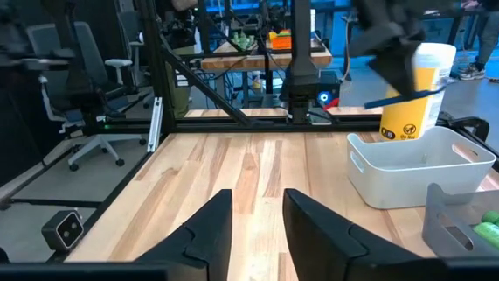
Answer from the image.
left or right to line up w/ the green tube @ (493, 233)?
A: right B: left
A
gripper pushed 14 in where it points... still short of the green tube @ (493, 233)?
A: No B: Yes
A
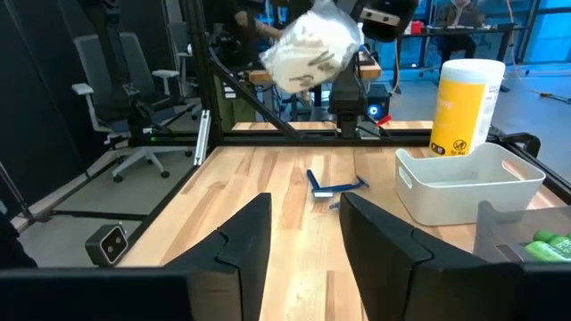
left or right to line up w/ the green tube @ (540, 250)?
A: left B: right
B
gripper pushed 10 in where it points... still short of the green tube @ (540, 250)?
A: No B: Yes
A
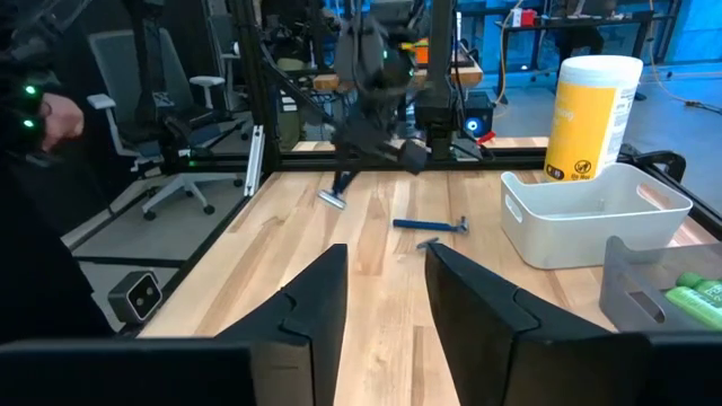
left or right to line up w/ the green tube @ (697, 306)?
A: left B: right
B
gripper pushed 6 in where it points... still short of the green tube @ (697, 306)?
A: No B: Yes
B
